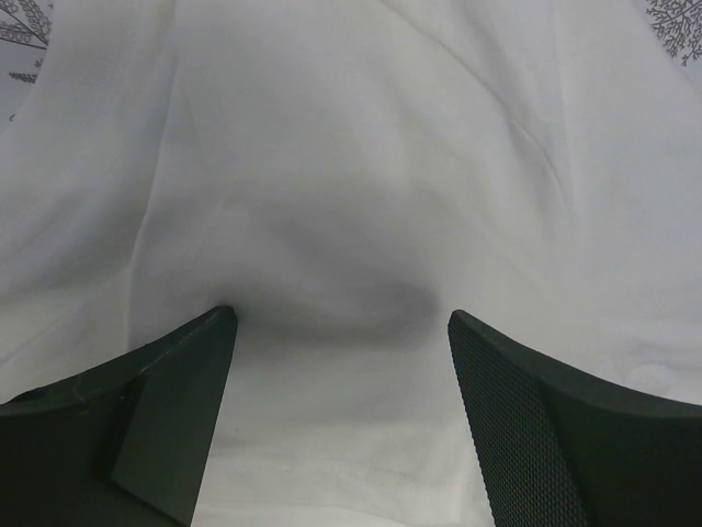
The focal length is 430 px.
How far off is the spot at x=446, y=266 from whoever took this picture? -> 16.3 cm
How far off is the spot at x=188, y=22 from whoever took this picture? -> 12.2 cm
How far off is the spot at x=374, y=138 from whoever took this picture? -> 14.2 cm
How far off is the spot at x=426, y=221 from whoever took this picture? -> 15.6 cm
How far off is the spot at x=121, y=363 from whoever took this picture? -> 9.4 cm
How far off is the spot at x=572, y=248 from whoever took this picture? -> 17.0 cm
